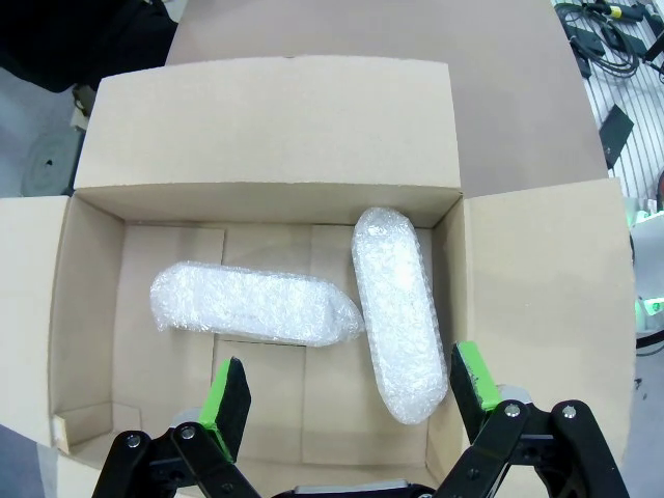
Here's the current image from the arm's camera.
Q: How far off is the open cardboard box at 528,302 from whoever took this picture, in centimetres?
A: 24.3 centimetres
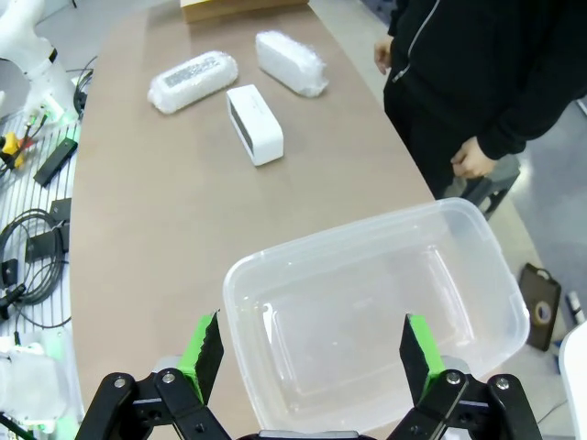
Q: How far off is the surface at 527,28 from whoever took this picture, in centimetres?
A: 38.2 centimetres
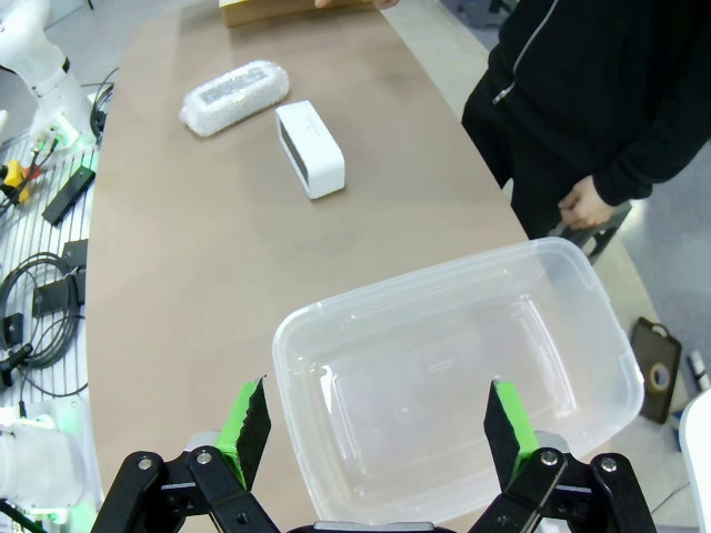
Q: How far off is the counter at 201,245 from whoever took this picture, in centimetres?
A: 49.5 centimetres
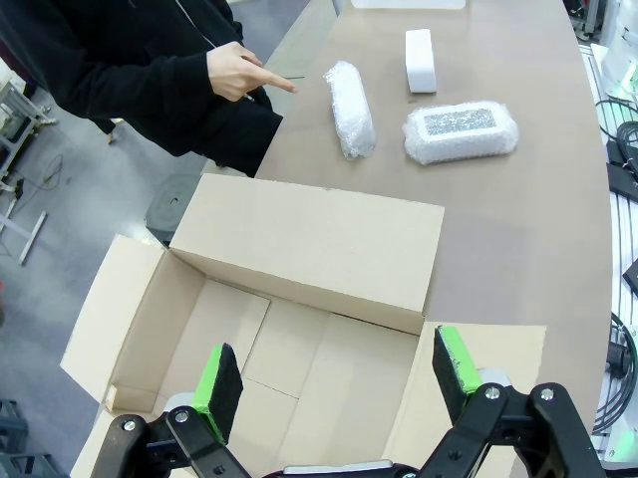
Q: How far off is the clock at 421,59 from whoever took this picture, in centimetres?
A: 54.6 centimetres
